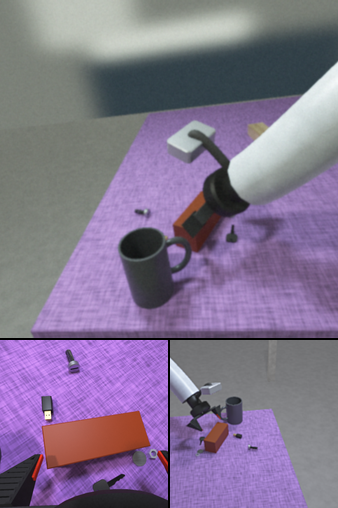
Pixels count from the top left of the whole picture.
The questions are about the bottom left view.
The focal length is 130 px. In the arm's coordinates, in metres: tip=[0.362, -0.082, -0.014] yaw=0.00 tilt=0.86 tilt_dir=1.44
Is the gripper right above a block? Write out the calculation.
Block: pixel (93, 438)
Spot straight below the gripper: (96, 455)
Gap right in the image ~ -0.002 m
Gap up in the image ~ 0.018 m
Image right, in the arm's axes = (cos(yaw), sin(yaw)) = (cos(0.00), sin(0.00)) = (1.000, 0.000)
Image up, in the arm's axes = (-sin(yaw), cos(yaw)) = (0.000, 1.000)
Move = gap right * image right + gap up * image up = -0.002 * (1.000, 0.000) + 0.018 * (0.000, 1.000) = (-0.002, 0.018) m
Target = tip + move = (0.362, -0.082) + (-0.002, 0.018) = (0.360, -0.064) m
Distance to move = sqrt((-0.002)**2 + 0.018**2) = 0.018 m
Lined up (within 0.02 m)? 0.018 < 0.02, so yes
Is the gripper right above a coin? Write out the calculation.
Coin: pixel (139, 458)
Spot straight below the gripper: (96, 455)
Gap right in the image ~ 0.074 m
Gap up in the image ~ -0.004 m
Image right, in the arm's axes = (cos(yaw), sin(yaw)) = (cos(0.00), sin(0.00)) = (1.000, 0.000)
Image up, in the arm's axes = (-sin(yaw), cos(yaw)) = (0.000, 1.000)
Move = gap right * image right + gap up * image up = 0.074 * (1.000, 0.000) + (-0.004) * (0.000, 1.000) = (0.074, -0.004) m
Target = tip + move = (0.362, -0.082) + (0.074, -0.004) = (0.436, -0.086) m
Distance to move = sqrt(0.074**2 + (-0.004)**2) = 0.074 m
Lined up (within 0.02 m)? 0.074 >= 0.02, so no
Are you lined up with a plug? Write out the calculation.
Plug: pixel (47, 407)
Spot straight below the gripper: (96, 455)
Gap right in the image ~ -0.058 m
Gap up in the image ~ 0.067 m
Image right, in the arm's axes = (cos(yaw), sin(yaw)) = (cos(0.00), sin(0.00)) = (1.000, 0.000)
Image up, in the arm's axes = (-sin(yaw), cos(yaw)) = (0.000, 1.000)
Move = gap right * image right + gap up * image up = -0.058 * (1.000, 0.000) + 0.067 * (0.000, 1.000) = (-0.058, 0.067) m
Target = tip + move = (0.362, -0.082) + (-0.058, 0.067) = (0.304, -0.015) m
Distance to move = sqrt((-0.058)**2 + 0.067**2) = 0.089 m
Lined up (within 0.02 m)? 0.089 >= 0.02, so no
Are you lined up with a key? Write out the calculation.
Key: pixel (105, 484)
Spot straight below the gripper: (96, 455)
Gap right in the image ~ 0.021 m
Gap up in the image ~ -0.036 m
Image right, in the arm's axes = (cos(yaw), sin(yaw)) = (cos(0.00), sin(0.00)) = (1.000, 0.000)
Image up, in the arm's axes = (-sin(yaw), cos(yaw)) = (0.000, 1.000)
Move = gap right * image right + gap up * image up = 0.021 * (1.000, 0.000) + (-0.036) * (0.000, 1.000) = (0.021, -0.036) m
Target = tip + move = (0.362, -0.082) + (0.021, -0.036) = (0.383, -0.118) m
Distance to move = sqrt(0.021**2 + (-0.036)**2) = 0.042 m
Lined up (within 0.02 m)? 0.042 >= 0.02, so no
